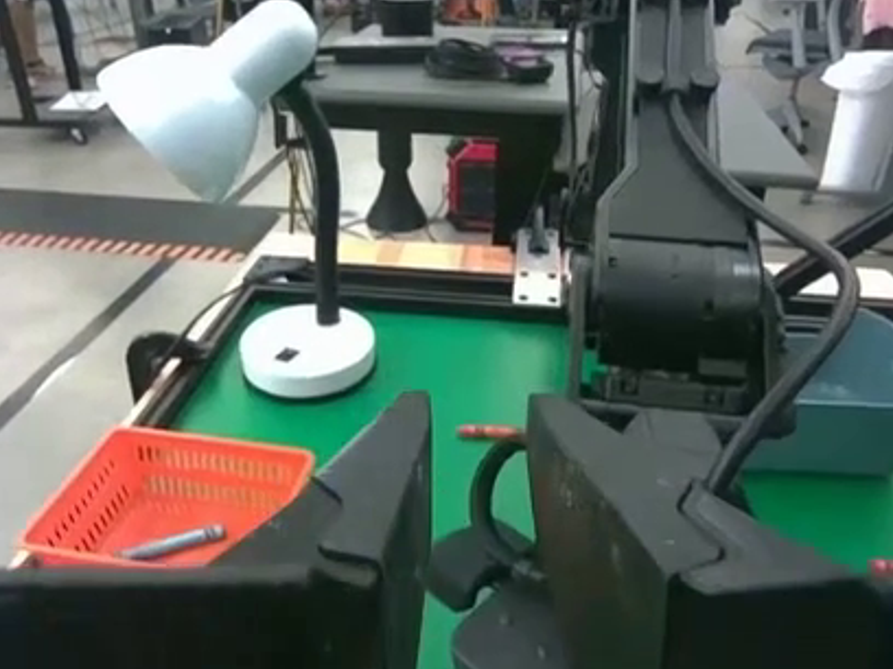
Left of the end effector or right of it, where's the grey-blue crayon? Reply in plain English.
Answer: I'm going with left.
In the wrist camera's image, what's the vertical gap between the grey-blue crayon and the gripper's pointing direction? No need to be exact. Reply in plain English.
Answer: Jog 258 mm down.
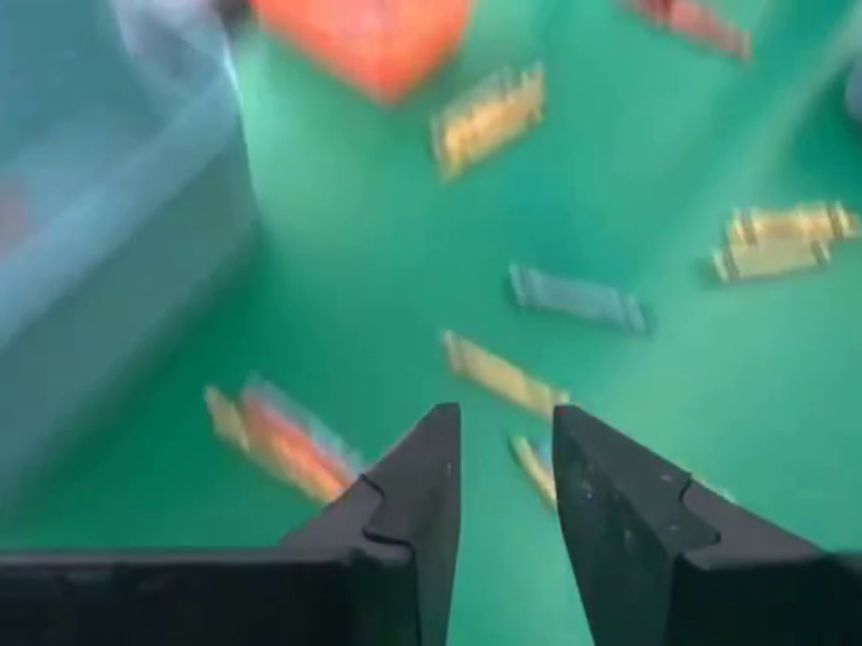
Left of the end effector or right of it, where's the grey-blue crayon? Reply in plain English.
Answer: I'm going with right.
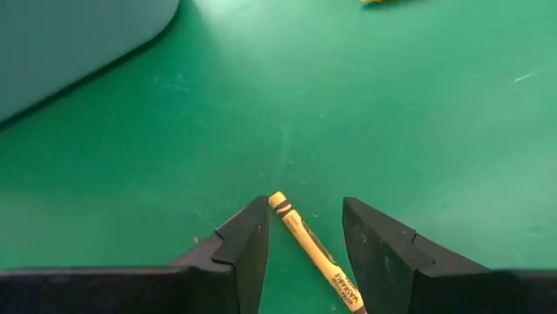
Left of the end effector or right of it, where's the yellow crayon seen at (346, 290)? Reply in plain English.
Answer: I'm going with right.
